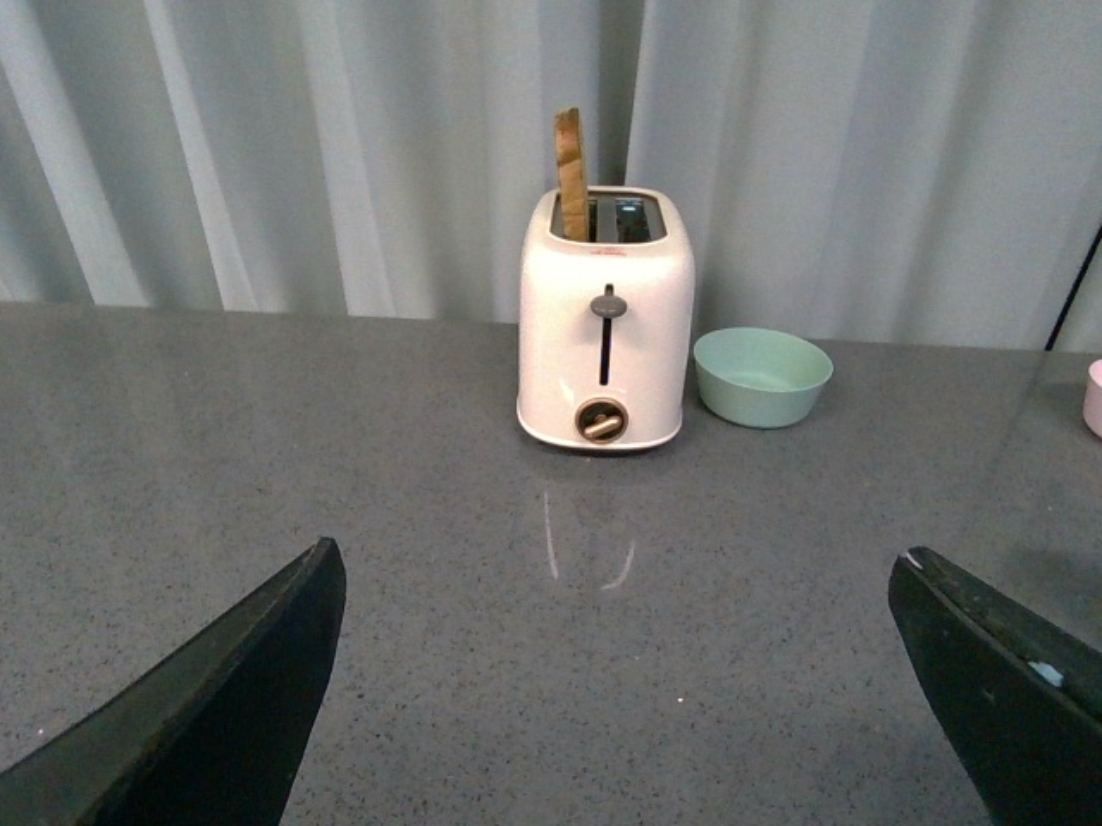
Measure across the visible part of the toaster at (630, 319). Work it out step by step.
Actual span ≈ 12.4 cm
Endpoints: (521, 314), (691, 322)
Apparent span = sqrt((691 - 521)^2 + (322 - 314)^2) = 170 px
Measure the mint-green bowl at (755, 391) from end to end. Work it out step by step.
Actual span ≈ 11.3 cm
Endpoints: (698, 377), (829, 377)
Apparent span = 829 - 698 = 131 px
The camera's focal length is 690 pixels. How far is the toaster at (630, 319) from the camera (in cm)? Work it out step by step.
Depth = focal length * actual span / apparent span = 690 * 12.4 / 170 = 50.3 cm
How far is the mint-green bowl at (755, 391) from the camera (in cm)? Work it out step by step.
Depth = focal length * actual span / apparent span = 690 * 11.3 / 131 = 59.5 cm
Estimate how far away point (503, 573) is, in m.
0.440
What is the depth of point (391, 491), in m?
0.513
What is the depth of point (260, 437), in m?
0.573
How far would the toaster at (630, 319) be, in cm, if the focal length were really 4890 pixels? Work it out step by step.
Depth = focal length * actual span / apparent span = 4890 * 12.4 / 170 = 356.7 cm
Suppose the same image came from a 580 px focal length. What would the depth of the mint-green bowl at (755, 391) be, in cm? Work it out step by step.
Depth = focal length * actual span / apparent span = 580 * 11.3 / 131 = 50.0 cm
